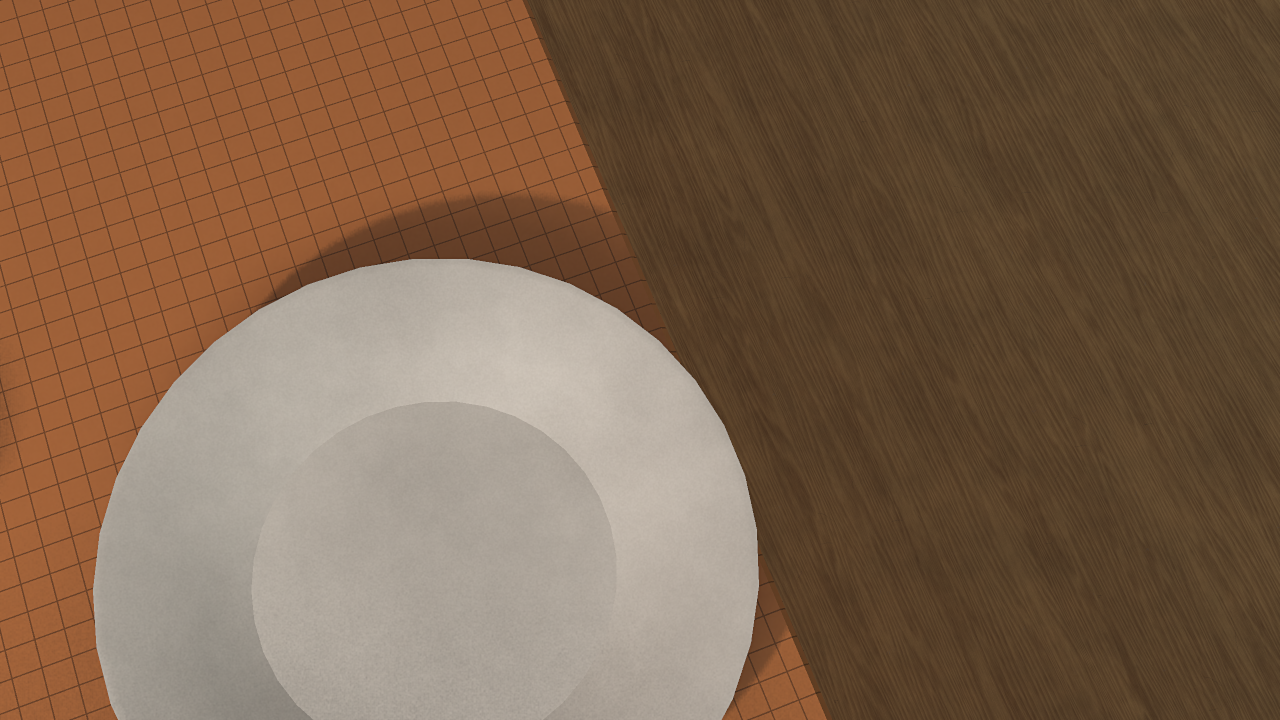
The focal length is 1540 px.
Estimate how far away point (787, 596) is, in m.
1.118
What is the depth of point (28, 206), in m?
0.531
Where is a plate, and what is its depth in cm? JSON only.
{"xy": [429, 515], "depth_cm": 49.1}
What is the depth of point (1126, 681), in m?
1.100
